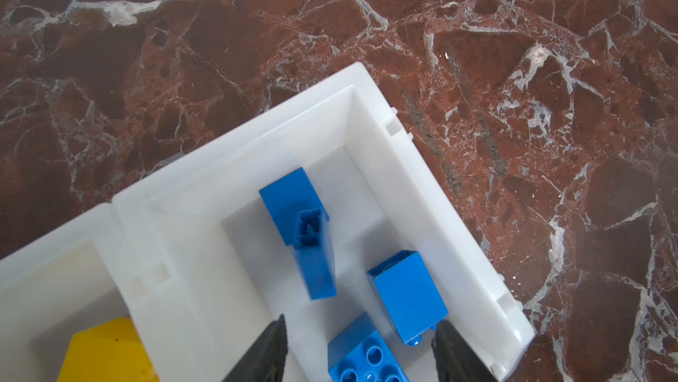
> Suppose the yellow lego located at <107, 381> is dragged straight away from the stray blue brick located at <368, 377>. Which way does it move in the camera's view, right or left?
left
> Keeping the yellow lego located at <107, 381> visible while masking the stray blue brick located at <368, 377>, from which side of the image should a card slide in: right or left?
right
